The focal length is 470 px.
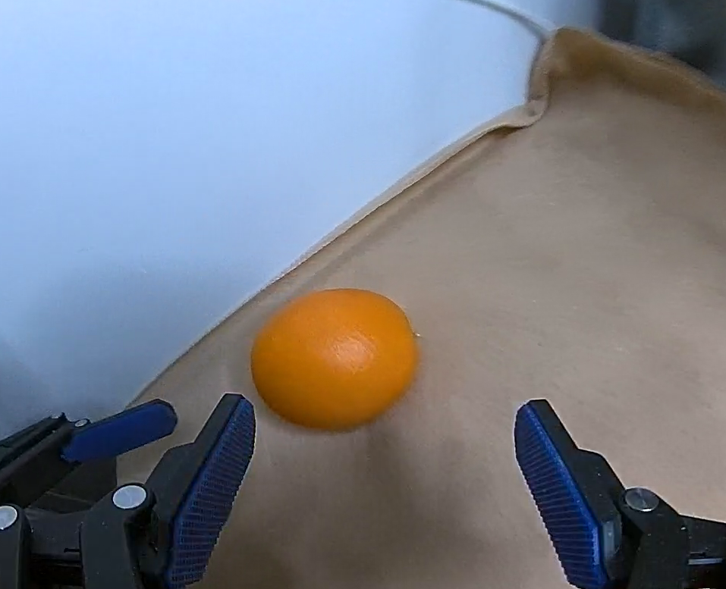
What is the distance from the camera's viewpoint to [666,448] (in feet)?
0.474

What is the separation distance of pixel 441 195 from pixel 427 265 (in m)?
0.043

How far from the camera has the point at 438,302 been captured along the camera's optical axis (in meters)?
0.226

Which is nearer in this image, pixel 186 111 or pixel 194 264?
pixel 186 111

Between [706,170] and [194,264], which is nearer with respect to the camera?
[706,170]

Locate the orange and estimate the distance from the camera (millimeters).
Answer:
[334, 360], 186 millimeters

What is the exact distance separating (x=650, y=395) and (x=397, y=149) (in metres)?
0.174

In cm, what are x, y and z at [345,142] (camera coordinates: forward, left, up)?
(22.8, 0.9, 7.6)

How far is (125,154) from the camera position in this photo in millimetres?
187

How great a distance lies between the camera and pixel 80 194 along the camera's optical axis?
0.624 feet

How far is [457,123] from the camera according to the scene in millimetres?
242

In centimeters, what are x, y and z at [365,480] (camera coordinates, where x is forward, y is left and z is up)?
(20.4, -0.1, -8.5)

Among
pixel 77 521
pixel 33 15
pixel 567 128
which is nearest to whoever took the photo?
pixel 77 521

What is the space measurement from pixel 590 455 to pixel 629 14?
0.752ft

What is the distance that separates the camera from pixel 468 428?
192mm

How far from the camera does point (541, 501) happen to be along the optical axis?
0.092 m

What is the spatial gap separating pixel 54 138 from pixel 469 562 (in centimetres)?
25.1

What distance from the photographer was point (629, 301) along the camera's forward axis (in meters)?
0.177
